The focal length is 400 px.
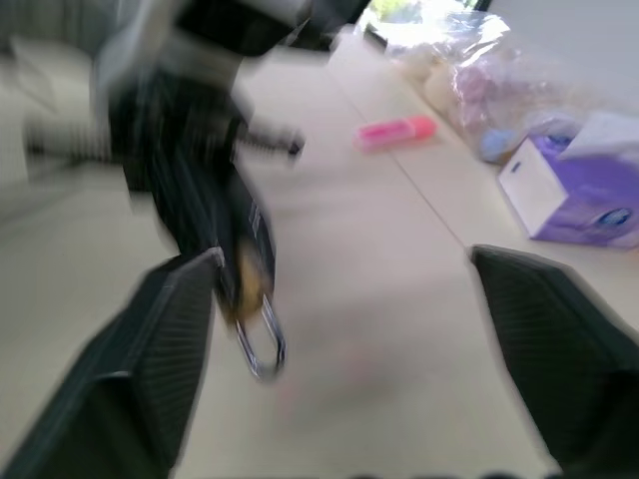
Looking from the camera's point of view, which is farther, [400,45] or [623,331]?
[400,45]

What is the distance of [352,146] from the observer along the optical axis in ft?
1.43

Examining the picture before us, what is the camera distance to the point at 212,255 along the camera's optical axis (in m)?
0.10

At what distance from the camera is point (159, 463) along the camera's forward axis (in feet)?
0.22

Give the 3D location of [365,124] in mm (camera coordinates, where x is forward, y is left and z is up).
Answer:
(479, -61, 140)

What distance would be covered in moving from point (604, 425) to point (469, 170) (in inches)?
16.70

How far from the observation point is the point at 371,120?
488 mm

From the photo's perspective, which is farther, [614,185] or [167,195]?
[614,185]

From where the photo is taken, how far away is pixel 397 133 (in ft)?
1.51

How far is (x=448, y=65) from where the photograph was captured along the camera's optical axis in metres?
0.52

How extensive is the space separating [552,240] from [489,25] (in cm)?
40.7

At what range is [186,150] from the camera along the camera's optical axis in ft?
0.52

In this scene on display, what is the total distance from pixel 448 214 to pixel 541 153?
0.353ft

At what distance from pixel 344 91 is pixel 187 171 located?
425 mm

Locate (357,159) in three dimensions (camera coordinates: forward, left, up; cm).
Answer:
(42.0, -4.5, 8.5)

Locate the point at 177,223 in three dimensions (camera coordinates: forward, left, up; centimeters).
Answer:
(14.6, 5.1, 0.6)

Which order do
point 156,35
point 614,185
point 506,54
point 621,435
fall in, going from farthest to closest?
point 506,54
point 614,185
point 156,35
point 621,435

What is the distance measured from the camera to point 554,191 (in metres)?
0.37

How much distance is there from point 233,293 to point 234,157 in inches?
2.70

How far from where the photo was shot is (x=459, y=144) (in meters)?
0.48

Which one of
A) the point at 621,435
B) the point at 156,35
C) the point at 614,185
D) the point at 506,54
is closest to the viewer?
the point at 621,435

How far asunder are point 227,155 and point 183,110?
25 mm

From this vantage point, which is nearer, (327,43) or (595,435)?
(595,435)
